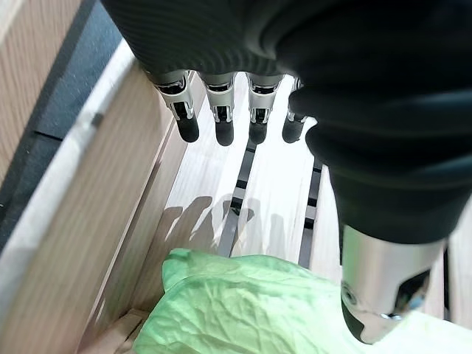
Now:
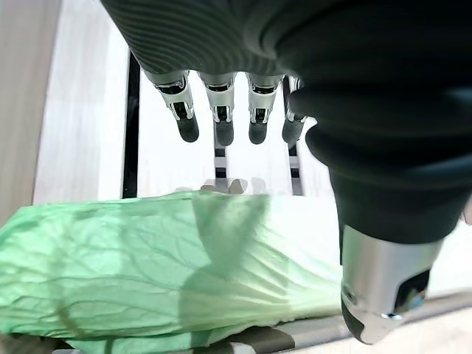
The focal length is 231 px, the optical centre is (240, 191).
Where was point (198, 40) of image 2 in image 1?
on the gripper
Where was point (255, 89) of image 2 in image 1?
on the gripper
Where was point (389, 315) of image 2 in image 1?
on the gripper
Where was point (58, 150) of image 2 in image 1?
[180, 188]
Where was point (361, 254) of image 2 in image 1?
on the gripper
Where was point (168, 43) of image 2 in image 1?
on the gripper
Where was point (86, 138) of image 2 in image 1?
[202, 183]
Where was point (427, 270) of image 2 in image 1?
on the gripper
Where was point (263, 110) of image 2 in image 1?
on the gripper
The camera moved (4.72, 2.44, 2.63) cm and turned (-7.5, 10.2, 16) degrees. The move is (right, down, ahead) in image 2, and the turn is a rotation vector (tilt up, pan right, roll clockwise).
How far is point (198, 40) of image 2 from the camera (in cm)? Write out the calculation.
Match in image 1: it moves with the camera, so can't triangulate
Estimated depth ≈ 6.9 cm
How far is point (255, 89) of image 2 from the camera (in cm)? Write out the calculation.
Match in image 1: it moves with the camera, so can't triangulate
Estimated depth ≈ 14.0 cm
